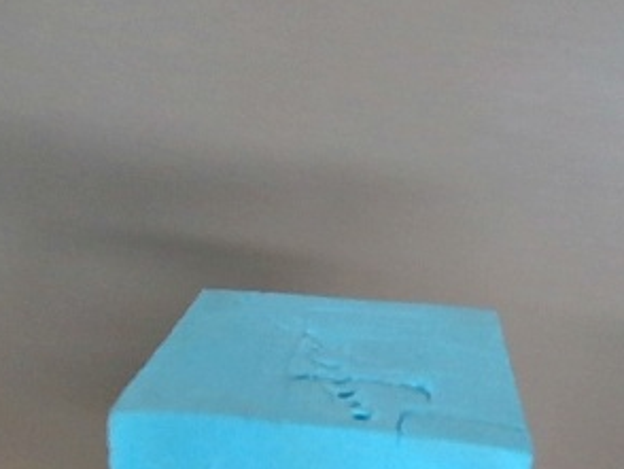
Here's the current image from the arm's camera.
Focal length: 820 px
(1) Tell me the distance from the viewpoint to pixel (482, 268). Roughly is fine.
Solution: 31 cm.
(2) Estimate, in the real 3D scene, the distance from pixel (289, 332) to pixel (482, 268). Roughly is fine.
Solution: 17 cm.
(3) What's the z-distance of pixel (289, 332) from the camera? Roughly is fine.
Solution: 15 cm.
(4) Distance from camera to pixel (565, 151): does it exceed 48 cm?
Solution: Nope.
